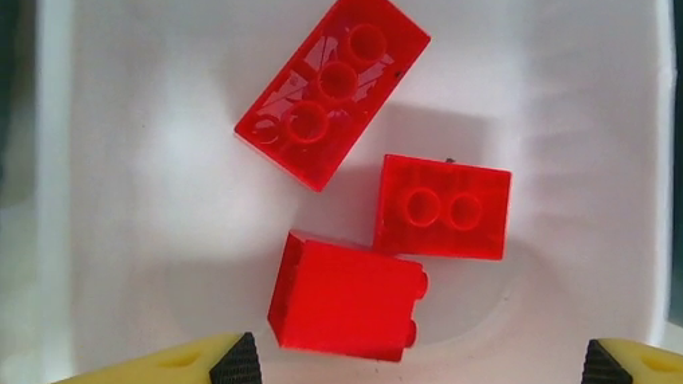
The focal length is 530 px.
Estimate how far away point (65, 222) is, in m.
0.104
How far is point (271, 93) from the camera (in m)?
0.159
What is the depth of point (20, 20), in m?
0.151
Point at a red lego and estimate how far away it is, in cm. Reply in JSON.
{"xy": [324, 98], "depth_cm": 16.4}
